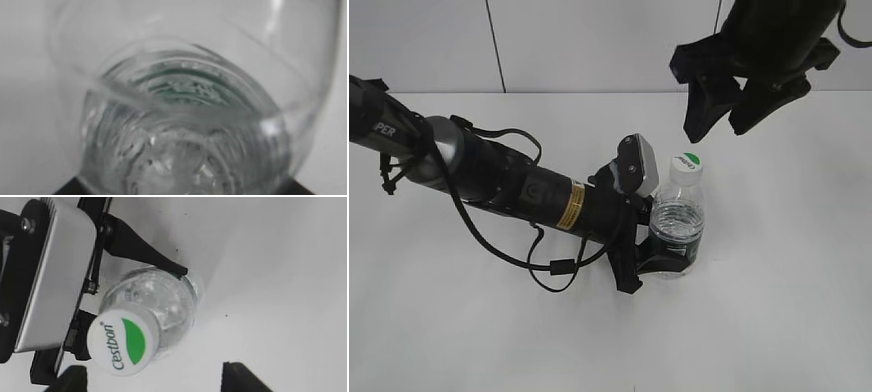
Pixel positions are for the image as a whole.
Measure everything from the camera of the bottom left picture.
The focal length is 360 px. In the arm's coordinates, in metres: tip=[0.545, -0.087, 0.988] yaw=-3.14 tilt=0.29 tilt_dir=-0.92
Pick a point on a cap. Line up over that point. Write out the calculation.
Cap: pixel (123, 342)
Going straight down, the gripper lands at: (183, 320)
Offset right in the image ≈ -0.020 m
Offset up in the image ≈ 0.007 m (measured in the arm's xy plane; from this camera angle, the point appears below the landing spot)
Image right, in the arm's axes = (cos(yaw), sin(yaw)) = (cos(-3.14), sin(-3.14)) = (-1.000, -0.002)
Image up, in the arm's axes = (-sin(yaw), cos(yaw)) = (0.002, -1.000)
Move = offset right × image right + offset up × image up = -0.020 × (-1.000, -0.002) + 0.007 × (0.002, -1.000) = (0.020, -0.007) m
Goal = tip + move = (0.545, -0.087) + (0.020, -0.007) = (0.565, -0.094) m
Distance to move = √(0.020² + (-0.007)²) = 0.021 m
Lined up to begin with (within 0.02 m)? 0.021 ≥ 0.02, so no
